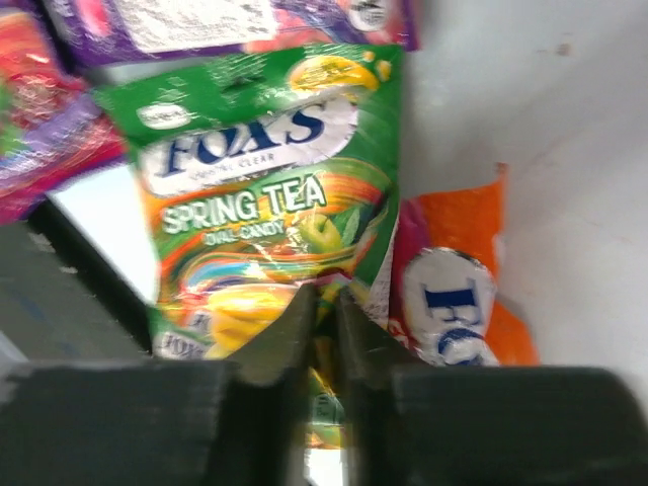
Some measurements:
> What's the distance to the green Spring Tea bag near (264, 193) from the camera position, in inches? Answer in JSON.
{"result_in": 5.7}
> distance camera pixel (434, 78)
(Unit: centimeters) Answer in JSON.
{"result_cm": 15.0}
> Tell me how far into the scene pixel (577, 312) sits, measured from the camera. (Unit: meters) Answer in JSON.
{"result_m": 0.166}
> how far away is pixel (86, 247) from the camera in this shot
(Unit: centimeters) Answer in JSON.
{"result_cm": 25.0}
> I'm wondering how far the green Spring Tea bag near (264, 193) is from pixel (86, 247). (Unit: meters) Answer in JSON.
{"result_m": 0.170}
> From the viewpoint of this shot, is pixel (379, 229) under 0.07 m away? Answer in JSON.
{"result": false}
